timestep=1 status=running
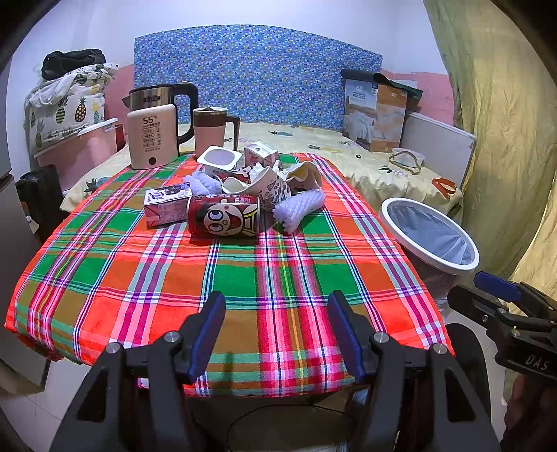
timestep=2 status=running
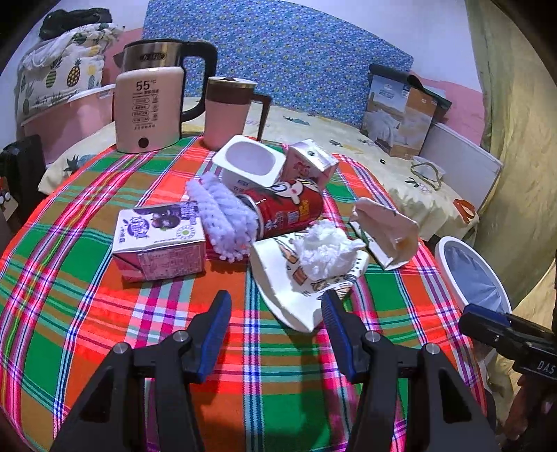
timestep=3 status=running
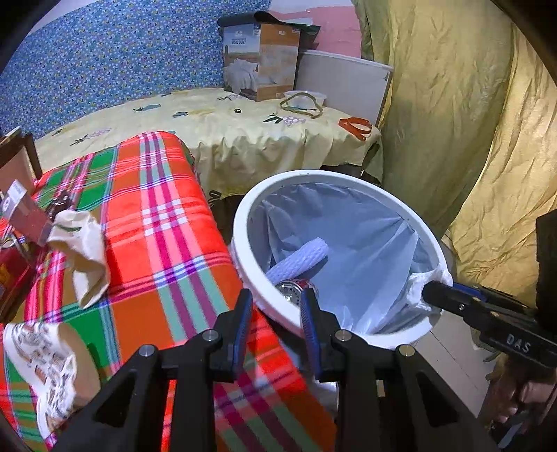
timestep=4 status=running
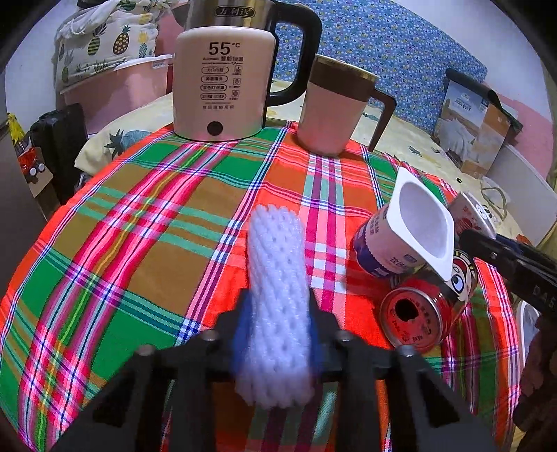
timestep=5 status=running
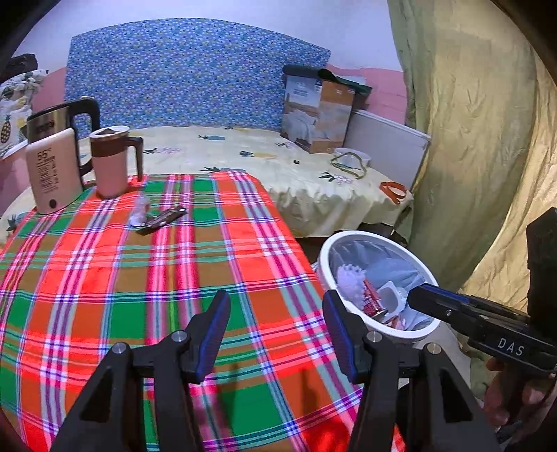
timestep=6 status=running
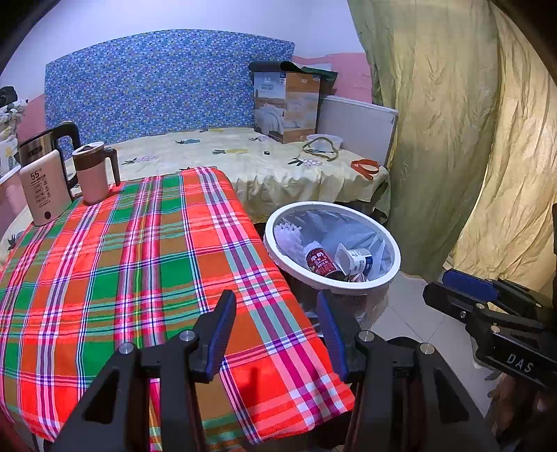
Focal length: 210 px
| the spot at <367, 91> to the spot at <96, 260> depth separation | 76.2 cm |
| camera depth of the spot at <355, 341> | 7.5 cm |
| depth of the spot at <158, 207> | 37.4 cm |
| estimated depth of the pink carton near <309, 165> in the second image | 21.9 cm |
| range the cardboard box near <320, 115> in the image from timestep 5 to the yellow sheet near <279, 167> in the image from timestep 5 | 59.0 cm |
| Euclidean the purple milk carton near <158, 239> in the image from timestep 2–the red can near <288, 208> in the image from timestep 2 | 11.0 cm |
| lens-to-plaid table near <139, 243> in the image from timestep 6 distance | 28.6 cm |
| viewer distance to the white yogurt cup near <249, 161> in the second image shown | 20.6 cm |
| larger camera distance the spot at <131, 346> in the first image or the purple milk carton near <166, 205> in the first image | The purple milk carton near <166, 205> in the first image |
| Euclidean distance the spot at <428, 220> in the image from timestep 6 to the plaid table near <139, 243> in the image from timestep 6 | 111.1 cm |
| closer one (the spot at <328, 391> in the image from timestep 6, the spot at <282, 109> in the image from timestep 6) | The spot at <328, 391> in the image from timestep 6 |
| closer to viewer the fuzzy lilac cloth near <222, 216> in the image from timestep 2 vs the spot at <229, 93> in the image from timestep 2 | The fuzzy lilac cloth near <222, 216> in the image from timestep 2 |
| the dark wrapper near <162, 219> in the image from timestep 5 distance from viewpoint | 30.3 cm |
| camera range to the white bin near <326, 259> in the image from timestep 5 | 31.4 cm |
